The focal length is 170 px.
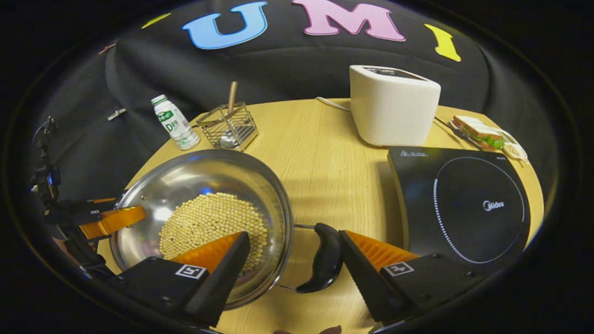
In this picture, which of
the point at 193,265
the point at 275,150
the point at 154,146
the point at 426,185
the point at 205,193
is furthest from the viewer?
the point at 154,146

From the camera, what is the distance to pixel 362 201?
0.661 feet

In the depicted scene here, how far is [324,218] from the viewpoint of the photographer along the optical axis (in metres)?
0.19

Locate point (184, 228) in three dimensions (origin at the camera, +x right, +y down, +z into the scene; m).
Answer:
(-0.151, 0.090, 0.171)

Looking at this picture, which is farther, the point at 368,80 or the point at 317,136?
the point at 317,136

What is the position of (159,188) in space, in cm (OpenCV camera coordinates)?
(-21.0, 3.2, 18.6)

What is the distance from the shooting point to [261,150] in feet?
1.06

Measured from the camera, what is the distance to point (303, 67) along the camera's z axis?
499 millimetres

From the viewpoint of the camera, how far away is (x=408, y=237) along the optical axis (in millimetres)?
113

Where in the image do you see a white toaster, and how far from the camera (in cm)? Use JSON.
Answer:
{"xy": [393, 106], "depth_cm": 19.6}

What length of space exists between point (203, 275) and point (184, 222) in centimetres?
16.1

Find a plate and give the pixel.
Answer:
(515, 147)

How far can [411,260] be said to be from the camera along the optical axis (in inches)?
2.44

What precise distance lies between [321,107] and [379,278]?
45.0 centimetres

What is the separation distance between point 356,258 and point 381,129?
0.22m

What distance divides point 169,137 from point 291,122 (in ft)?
2.32

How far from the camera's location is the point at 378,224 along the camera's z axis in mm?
171

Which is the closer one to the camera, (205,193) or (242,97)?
(205,193)

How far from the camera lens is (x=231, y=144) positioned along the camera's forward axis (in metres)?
0.32

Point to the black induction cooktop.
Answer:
(462, 206)
